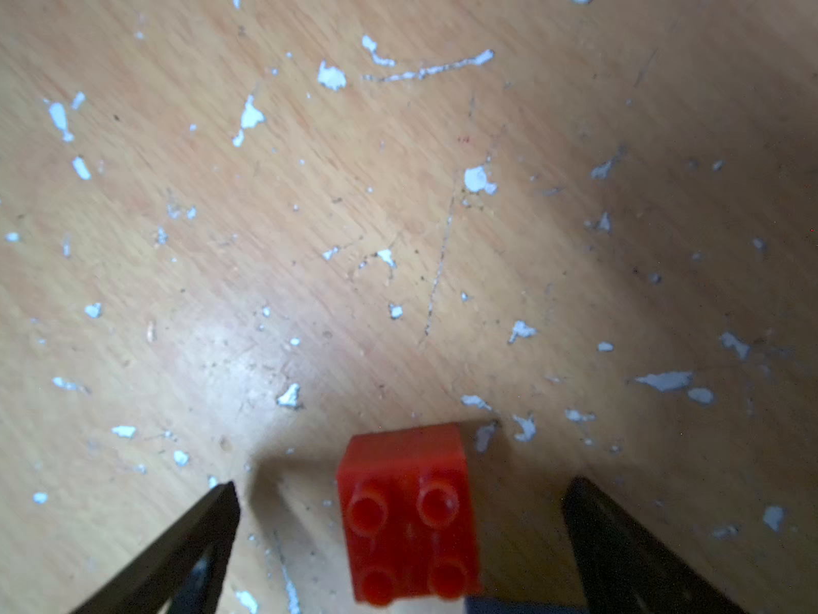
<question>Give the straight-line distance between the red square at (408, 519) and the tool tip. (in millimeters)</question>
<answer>16</answer>
